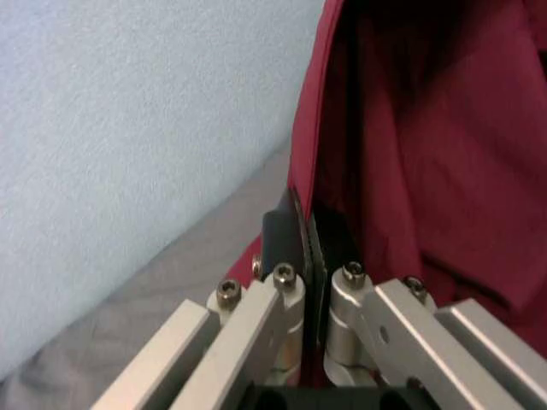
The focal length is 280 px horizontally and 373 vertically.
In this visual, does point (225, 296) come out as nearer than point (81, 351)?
Yes

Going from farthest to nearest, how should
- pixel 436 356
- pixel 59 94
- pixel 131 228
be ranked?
pixel 131 228, pixel 59 94, pixel 436 356

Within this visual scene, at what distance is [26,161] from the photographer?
1.149 feet

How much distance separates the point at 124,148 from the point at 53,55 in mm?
111

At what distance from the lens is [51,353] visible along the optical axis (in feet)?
1.331

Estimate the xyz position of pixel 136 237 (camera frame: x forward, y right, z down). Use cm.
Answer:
(45.9, -22.4, 3.8)

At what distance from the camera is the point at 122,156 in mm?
398

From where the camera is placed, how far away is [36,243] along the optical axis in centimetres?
39.6

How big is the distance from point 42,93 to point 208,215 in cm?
23.5

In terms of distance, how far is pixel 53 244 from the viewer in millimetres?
406

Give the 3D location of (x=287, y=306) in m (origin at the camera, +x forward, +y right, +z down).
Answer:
(0.089, 0.005, 0.024)

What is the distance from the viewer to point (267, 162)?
18.03 inches

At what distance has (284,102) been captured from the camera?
47.9 centimetres

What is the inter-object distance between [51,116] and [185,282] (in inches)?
8.94

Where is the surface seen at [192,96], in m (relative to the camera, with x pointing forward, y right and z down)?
(0.406, -0.115, -0.121)

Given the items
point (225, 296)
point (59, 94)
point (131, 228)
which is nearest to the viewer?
point (225, 296)

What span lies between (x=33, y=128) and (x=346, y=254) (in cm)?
40.8

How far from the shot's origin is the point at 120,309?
0.398 m

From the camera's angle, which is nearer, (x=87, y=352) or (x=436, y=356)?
(x=436, y=356)

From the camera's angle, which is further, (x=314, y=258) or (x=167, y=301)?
(x=167, y=301)

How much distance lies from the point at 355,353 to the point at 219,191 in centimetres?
41.4

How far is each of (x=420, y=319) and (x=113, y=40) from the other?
394 millimetres

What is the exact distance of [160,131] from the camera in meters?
0.406
